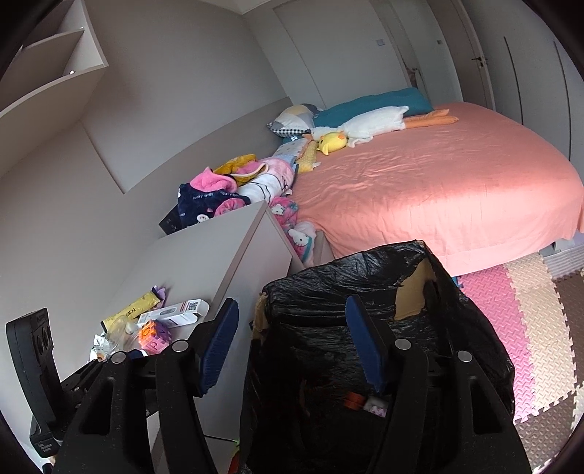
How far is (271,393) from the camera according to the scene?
310 mm

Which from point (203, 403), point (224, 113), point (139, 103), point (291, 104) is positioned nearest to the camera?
point (203, 403)

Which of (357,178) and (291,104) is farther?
(291,104)

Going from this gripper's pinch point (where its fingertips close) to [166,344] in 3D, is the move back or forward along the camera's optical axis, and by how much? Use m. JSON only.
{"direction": "forward", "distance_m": 0.143}

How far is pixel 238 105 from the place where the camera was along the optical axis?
1.38 m

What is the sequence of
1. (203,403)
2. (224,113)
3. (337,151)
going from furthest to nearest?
(337,151), (224,113), (203,403)

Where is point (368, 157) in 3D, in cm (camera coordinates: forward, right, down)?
(114.7, 42.3, -49.3)

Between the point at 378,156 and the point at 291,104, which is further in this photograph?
the point at 291,104

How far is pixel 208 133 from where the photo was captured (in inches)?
42.06

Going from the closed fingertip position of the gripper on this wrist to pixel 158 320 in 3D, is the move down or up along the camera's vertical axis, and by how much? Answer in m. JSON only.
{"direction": "down", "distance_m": 0.083}

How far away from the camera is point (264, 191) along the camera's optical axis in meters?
0.92

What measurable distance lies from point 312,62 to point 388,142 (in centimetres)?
190.6

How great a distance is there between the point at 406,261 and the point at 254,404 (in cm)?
33.8

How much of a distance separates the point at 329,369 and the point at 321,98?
2960 millimetres

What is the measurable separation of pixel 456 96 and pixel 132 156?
434.6 cm

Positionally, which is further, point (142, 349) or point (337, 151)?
point (337, 151)

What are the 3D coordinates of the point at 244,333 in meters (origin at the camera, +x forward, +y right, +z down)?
(0.374, -0.087, 0.158)

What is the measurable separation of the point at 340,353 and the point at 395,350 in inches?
16.55

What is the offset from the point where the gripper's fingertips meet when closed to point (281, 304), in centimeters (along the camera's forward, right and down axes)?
(30.0, -2.4, 8.0)

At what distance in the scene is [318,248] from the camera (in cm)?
81.7

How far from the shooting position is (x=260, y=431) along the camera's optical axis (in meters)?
0.23

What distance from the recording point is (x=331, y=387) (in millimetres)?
394

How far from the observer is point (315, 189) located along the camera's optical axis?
42.69 inches

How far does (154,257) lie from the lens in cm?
60.6

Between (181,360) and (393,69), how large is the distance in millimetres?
3213

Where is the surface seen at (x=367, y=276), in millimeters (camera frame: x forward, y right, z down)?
(383, 132, 57)

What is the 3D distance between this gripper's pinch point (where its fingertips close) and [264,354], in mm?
272
